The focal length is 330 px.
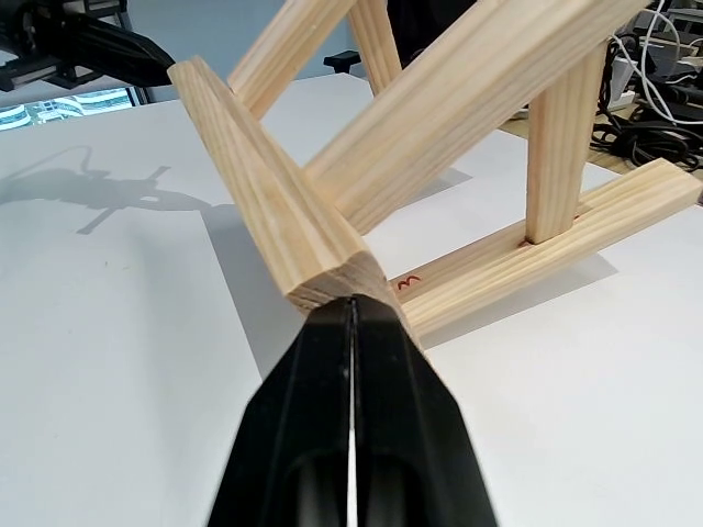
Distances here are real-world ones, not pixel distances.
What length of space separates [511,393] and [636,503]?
0.233 feet

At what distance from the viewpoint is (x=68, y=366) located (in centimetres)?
21.0

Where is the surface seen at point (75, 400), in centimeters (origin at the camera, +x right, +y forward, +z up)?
(-16.1, 19.4, -6.9)

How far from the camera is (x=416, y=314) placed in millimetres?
201

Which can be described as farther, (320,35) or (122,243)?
(122,243)

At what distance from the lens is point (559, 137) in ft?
0.485

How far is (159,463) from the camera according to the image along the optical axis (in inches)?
6.69

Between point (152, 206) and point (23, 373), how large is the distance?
196 mm

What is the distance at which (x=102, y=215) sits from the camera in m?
0.336

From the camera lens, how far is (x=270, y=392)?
0.065 metres

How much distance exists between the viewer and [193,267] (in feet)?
0.910

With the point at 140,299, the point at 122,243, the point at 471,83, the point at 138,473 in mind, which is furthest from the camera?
the point at 122,243

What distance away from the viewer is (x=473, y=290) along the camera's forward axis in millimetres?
199

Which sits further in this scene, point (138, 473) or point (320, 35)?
point (320, 35)

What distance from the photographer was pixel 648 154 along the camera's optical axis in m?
0.451

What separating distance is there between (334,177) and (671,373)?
0.801ft

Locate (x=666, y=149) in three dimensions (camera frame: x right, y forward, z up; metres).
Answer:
(0.429, 0.450, 0.180)

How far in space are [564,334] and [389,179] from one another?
0.188m

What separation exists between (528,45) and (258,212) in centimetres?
10.1

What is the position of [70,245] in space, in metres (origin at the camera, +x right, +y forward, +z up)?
(-0.253, 0.301, 0.033)

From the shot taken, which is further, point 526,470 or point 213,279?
point 213,279

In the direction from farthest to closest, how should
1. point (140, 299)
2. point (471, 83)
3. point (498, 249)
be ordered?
point (140, 299) > point (498, 249) > point (471, 83)

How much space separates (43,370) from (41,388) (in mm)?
14
